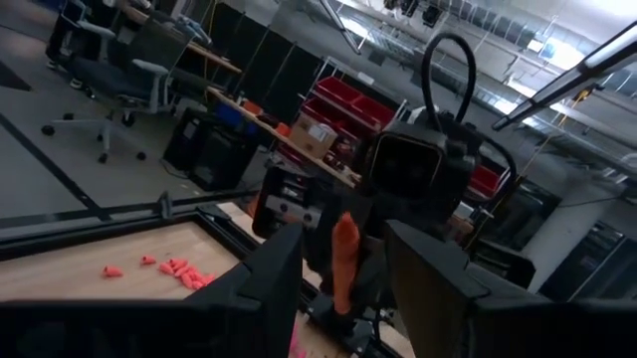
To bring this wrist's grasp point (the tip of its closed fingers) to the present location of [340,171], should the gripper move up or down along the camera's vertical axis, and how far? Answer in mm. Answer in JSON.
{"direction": "up", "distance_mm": 110}

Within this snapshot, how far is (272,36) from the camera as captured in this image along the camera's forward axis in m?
4.202

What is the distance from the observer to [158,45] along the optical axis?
2.363 meters

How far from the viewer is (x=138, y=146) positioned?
278.8 cm

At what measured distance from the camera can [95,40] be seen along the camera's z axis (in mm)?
2662

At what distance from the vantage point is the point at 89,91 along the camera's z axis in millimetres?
3211

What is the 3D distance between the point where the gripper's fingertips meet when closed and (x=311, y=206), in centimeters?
13.3

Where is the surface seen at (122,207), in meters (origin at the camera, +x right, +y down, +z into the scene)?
(-1.207, 0.155, 1.950)

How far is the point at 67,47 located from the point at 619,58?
14.746ft

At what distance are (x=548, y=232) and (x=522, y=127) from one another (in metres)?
1.423

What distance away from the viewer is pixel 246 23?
423.9 cm

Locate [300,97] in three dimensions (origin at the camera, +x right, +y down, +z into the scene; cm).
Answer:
(-27.0, -108.6, 416.5)

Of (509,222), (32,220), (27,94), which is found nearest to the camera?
(32,220)

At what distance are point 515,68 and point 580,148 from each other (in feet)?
4.363

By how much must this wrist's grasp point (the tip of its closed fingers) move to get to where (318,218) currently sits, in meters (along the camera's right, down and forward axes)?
(-0.012, 0.007, 0.126)

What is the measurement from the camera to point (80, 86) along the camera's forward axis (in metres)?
3.156

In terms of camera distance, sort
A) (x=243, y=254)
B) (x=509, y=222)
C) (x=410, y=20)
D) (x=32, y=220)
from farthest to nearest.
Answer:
1. (x=509, y=222)
2. (x=410, y=20)
3. (x=32, y=220)
4. (x=243, y=254)

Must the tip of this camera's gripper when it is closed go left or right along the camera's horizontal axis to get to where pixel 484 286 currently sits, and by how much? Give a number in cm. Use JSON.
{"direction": "right", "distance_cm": 2.2}

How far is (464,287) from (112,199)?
2315 millimetres

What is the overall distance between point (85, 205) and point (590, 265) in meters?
5.418

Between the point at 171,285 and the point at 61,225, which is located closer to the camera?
the point at 171,285

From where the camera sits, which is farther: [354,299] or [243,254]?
[243,254]

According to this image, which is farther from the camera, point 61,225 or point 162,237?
point 61,225

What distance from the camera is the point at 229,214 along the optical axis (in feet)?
2.505

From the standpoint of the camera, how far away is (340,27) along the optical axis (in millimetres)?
4350

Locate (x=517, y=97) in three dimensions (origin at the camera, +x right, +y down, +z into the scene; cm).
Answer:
(227.7, -97.7, 371.2)

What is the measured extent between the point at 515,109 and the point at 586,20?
1.131 meters
